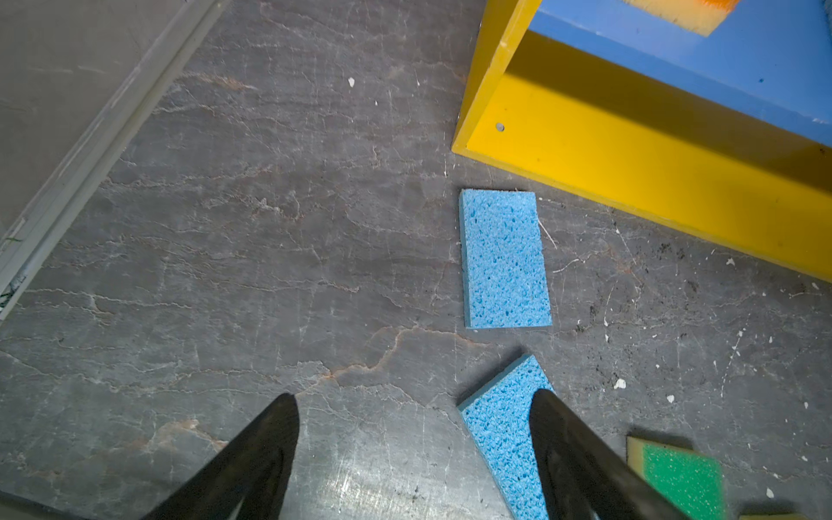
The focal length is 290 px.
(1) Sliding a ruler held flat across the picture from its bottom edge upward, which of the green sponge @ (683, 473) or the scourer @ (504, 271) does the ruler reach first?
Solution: the green sponge
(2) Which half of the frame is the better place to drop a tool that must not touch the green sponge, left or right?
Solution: left
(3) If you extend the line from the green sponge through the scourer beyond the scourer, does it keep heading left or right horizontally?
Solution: left
